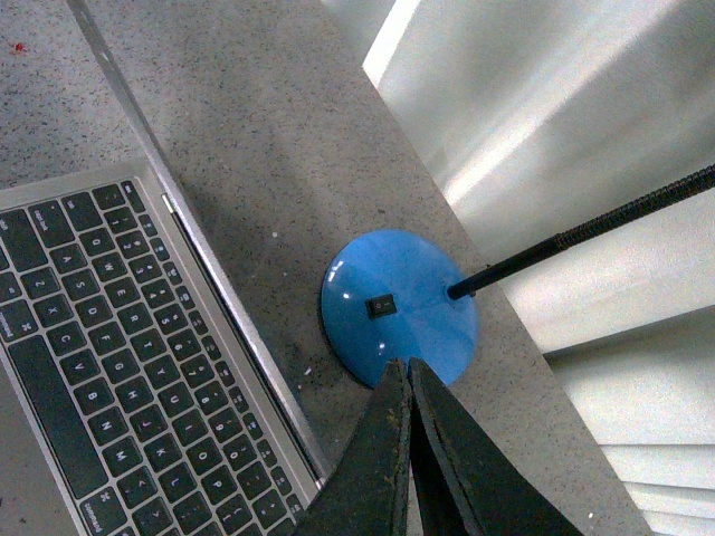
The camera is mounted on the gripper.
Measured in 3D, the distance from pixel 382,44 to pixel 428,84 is 0.059 m.
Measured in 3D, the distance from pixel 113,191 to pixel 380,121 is 0.257 m.
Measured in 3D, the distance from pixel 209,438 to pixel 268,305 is 0.099 m.
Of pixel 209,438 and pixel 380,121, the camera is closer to pixel 209,438.
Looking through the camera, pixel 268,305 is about 0.326 m away.
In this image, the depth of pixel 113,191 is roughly 0.304 m.
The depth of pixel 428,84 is 0.436 m.
